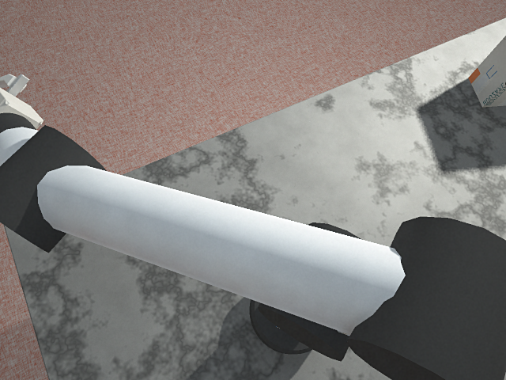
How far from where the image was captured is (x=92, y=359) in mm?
421

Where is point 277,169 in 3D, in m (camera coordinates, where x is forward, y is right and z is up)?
(0.545, 0.037, 0.032)

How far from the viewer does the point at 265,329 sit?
41.6 cm

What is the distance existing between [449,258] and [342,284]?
5.9 cm

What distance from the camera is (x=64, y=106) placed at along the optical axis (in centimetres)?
163.6

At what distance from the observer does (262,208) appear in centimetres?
51.6

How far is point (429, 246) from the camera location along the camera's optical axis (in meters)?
0.203

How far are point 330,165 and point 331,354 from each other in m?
0.325

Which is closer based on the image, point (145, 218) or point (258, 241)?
point (258, 241)

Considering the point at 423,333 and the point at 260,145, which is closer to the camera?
the point at 423,333

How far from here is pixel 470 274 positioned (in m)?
0.186

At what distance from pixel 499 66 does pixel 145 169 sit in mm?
588

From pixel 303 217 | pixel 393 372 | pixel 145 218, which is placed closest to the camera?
pixel 393 372

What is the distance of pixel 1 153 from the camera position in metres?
0.320

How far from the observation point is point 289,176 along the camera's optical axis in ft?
1.774

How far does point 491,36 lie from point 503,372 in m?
0.739

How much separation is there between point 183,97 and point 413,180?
1359 mm

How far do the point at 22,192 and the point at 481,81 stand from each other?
697 mm

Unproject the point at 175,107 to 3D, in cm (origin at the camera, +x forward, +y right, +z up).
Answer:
(168.1, -36.5, 38.7)

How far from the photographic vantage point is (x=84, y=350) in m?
0.424

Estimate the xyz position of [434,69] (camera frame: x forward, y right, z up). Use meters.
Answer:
(0.656, 0.332, 0.220)

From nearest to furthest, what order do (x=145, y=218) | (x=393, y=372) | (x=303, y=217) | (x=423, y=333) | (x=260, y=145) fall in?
(x=423, y=333), (x=393, y=372), (x=145, y=218), (x=303, y=217), (x=260, y=145)

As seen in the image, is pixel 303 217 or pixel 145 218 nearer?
pixel 145 218
